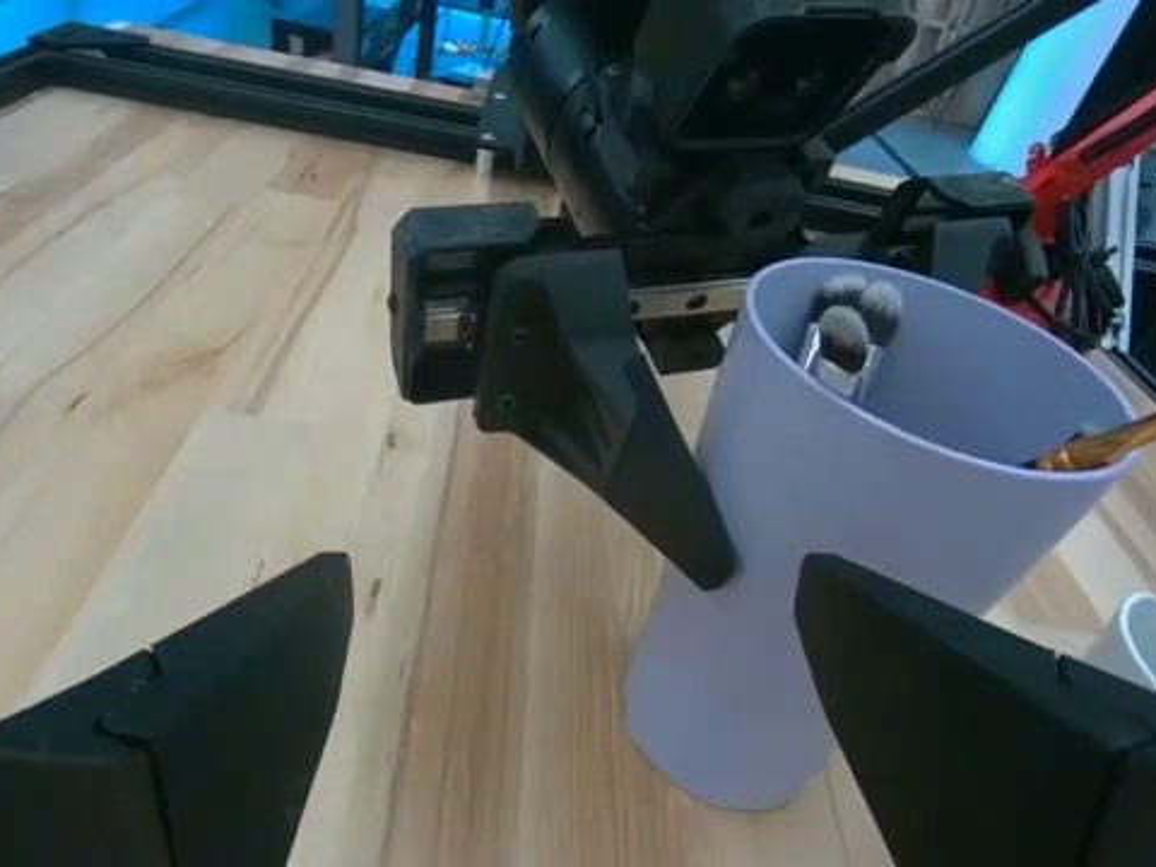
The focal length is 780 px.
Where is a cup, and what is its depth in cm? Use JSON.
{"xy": [887, 482], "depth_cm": 13.1}
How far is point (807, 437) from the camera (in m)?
0.138
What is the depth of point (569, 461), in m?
0.196
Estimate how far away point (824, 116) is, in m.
0.198
